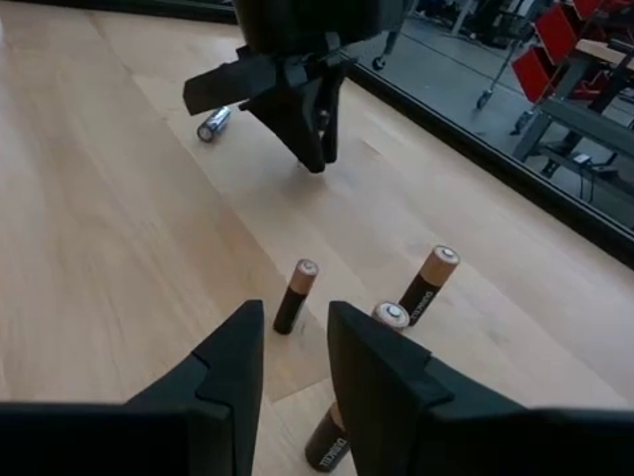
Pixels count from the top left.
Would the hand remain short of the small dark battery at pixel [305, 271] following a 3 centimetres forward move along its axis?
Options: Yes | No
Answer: Yes
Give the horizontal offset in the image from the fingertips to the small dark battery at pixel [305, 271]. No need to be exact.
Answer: Right: 1 centimetre.
